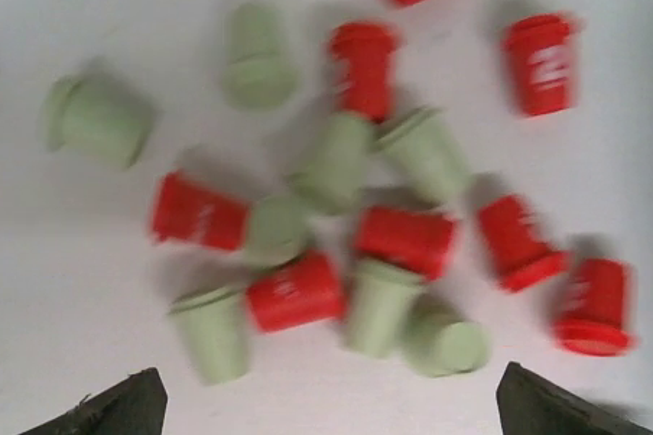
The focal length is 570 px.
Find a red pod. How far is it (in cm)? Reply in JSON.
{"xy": [409, 240], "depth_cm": 26.1}
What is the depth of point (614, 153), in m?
0.295
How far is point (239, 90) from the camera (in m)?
0.269
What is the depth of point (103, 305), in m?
0.284
